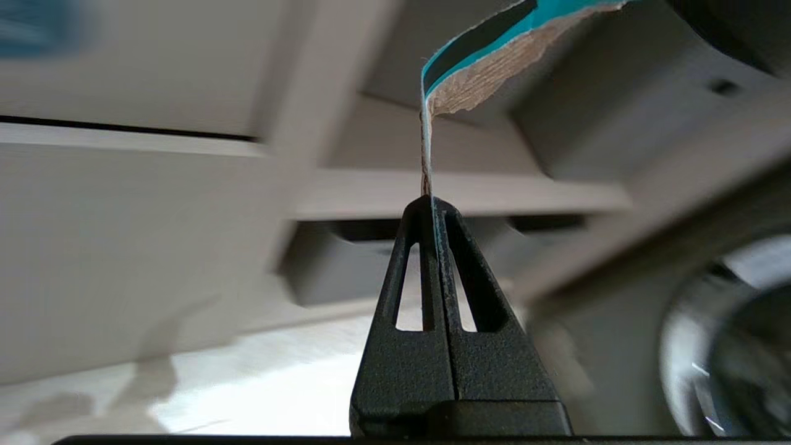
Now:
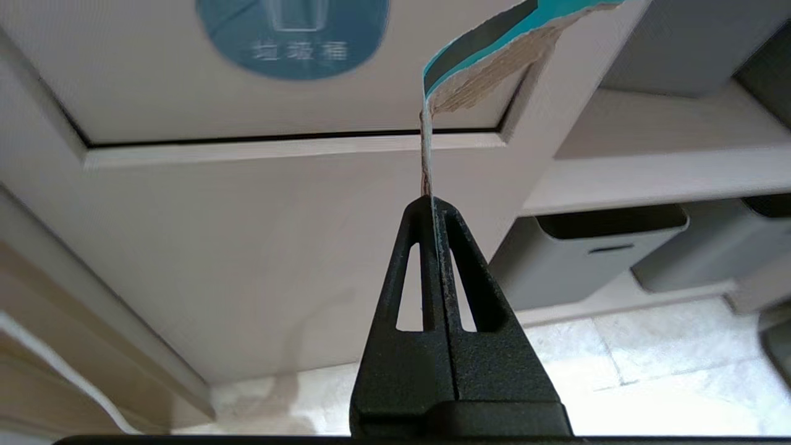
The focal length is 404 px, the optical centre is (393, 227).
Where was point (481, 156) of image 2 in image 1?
[232, 163]
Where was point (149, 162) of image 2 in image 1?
out of view
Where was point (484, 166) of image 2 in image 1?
[238, 172]
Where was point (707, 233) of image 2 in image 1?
[485, 241]
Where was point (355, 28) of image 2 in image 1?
[37, 12]
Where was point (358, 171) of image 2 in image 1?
[80, 165]
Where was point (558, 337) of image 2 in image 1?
[363, 328]
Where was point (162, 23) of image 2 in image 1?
out of view
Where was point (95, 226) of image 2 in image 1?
out of view
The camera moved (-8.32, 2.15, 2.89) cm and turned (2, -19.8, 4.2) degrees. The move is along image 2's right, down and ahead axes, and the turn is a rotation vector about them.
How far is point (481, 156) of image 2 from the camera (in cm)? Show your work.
In image 1: (232, 163)
Lens distortion: small
With the camera's turn undone = (232, 163) rotated by (-2, 19.8, -4.2) degrees = (376, 188)
Parallax in x = 376 − 481 = -105 px
Pixels from centre = 376 − 393 = -17 px
Depth = (focal length × move right − pixels from centre × move ahead) / parallax = (404 × (-8.32) − (-17) × 2.89) / (-105) = (-3361.28 − (-49.13)) / (-105) = -3312.15 / (-105) = 31.5 cm
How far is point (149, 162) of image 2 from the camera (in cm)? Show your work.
In image 1: out of view, so can't triangulate
Depth ≈ 24.7 cm
